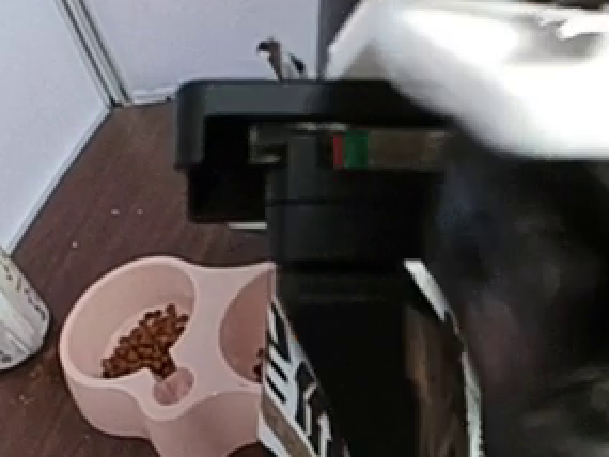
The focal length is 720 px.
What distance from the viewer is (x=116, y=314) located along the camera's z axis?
631 mm

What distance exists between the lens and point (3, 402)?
2.085 ft

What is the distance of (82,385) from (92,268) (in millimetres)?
213

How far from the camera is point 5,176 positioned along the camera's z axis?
2.776 feet

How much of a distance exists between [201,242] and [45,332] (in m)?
0.181

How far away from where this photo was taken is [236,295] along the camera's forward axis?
1.843 feet

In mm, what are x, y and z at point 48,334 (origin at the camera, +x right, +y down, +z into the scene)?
(-258, 99, 684)

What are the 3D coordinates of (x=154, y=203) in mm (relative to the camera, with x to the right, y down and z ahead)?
(-165, -28, 786)

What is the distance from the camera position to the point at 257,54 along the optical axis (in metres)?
0.940

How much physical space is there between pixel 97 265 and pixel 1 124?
0.832 ft

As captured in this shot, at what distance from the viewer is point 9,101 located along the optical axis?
85.2cm

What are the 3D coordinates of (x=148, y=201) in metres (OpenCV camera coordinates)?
(-0.175, -0.031, 0.794)

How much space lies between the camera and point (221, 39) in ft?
3.088

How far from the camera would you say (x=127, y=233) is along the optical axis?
0.763m

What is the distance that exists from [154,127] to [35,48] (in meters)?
0.198

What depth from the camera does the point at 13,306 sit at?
629 mm
